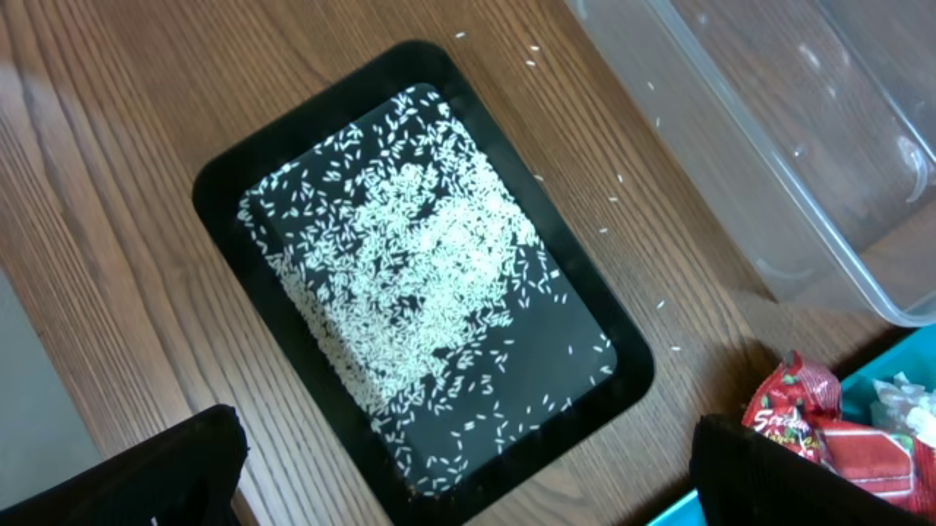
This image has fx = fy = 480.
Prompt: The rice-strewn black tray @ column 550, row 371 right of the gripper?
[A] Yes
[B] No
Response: A

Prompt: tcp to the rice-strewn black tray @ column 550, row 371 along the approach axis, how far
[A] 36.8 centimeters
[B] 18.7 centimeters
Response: B

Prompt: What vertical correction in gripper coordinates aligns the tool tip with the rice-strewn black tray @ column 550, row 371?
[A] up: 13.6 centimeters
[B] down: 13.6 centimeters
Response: B

